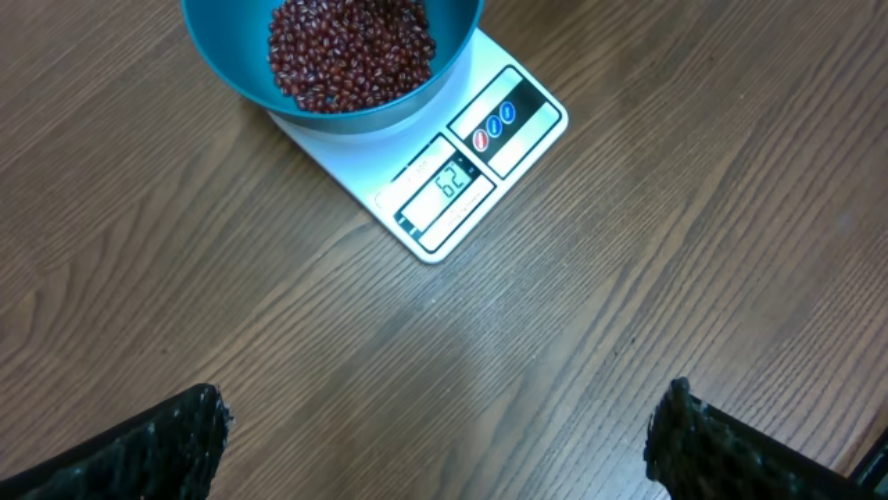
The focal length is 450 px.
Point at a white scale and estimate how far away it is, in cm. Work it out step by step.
Position in the image: (430, 168)
Edge pixels: (352, 193), (494, 43)
Size in pixels = √((494 - 352)² + (193 - 43)²) = 207 px
Physical size ≈ 15.0 cm
Depth = focal length × physical size / size in pixels = 450 × 15.0 / 207 = 32.6 cm
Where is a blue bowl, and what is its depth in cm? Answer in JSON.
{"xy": [226, 22], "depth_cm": 27.1}
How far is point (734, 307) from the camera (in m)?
0.32
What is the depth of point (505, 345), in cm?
31.6
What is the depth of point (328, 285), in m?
0.32
